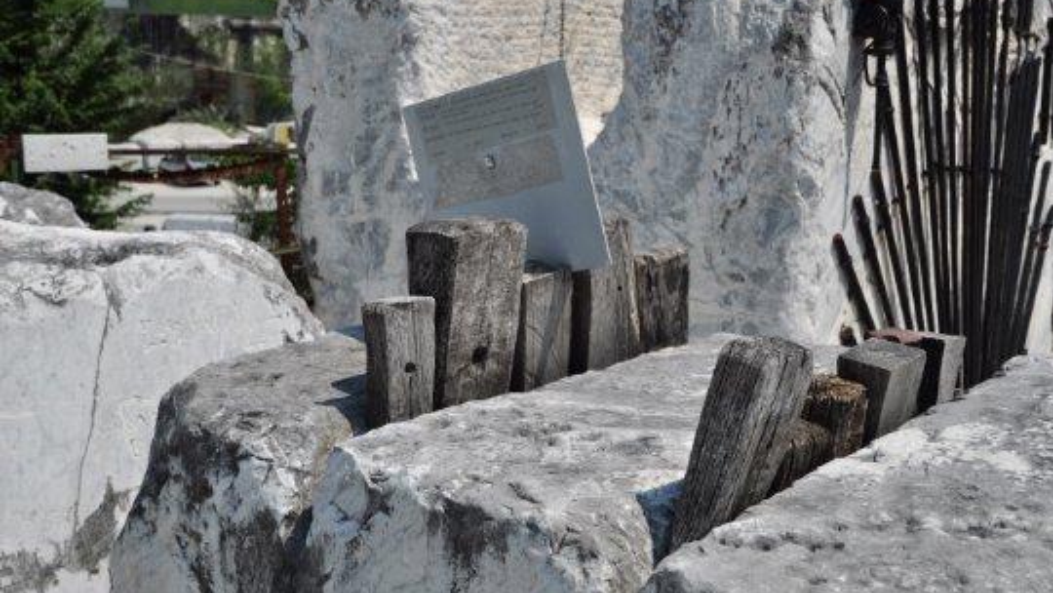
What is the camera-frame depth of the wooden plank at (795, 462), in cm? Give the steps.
Opposite edges: (801, 418), (770, 496)
Real size across the view ≈ 10.7 cm
Apparent size = sqrt((801 - 770)^2 + (496 - 418)^2) = 84 px
Focal length ≈ 1230 px
Distance = focal length * real size / apparent size = 1230 * 10.7 / 84 = 156.7 cm
